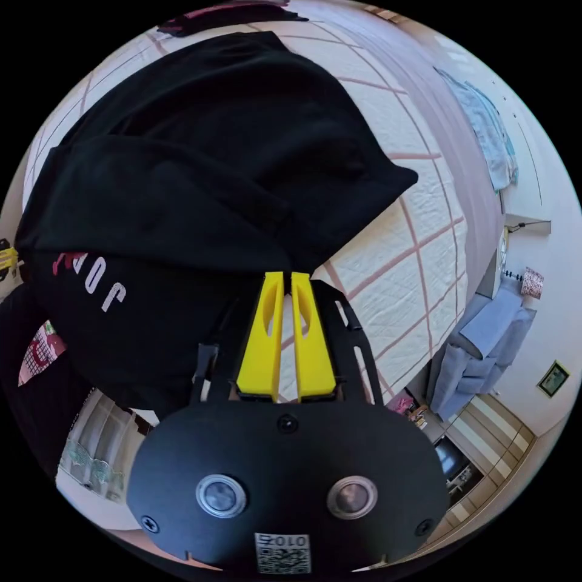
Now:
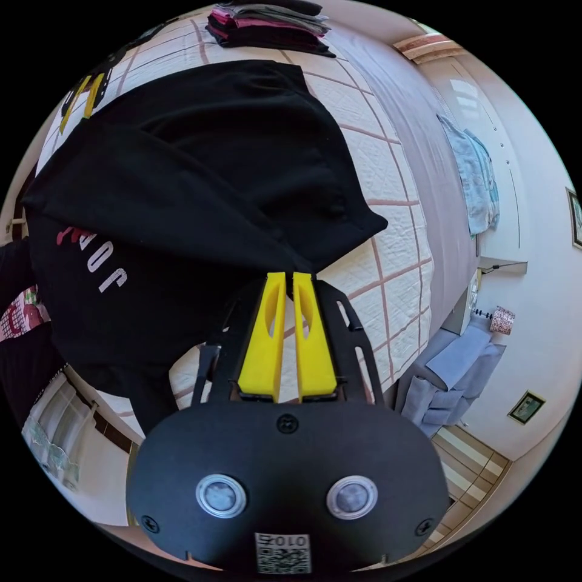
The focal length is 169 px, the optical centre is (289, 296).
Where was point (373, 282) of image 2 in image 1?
[408, 249]
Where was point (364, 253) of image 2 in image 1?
[394, 216]
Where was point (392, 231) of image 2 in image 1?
[420, 189]
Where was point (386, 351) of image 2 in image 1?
[425, 325]
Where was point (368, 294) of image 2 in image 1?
[403, 264]
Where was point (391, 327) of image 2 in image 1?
[429, 298]
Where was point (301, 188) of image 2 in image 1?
[307, 147]
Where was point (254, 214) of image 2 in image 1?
[255, 186]
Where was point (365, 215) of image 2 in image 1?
[389, 170]
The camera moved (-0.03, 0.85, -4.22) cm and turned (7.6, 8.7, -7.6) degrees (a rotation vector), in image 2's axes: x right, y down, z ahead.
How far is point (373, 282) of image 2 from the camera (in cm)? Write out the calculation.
In image 1: (408, 249)
Lens distortion: too large to triangulate
Depth ~ 33.5 cm
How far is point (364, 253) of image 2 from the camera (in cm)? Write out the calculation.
In image 1: (394, 216)
Lens distortion: too large to triangulate
Depth ~ 30.9 cm
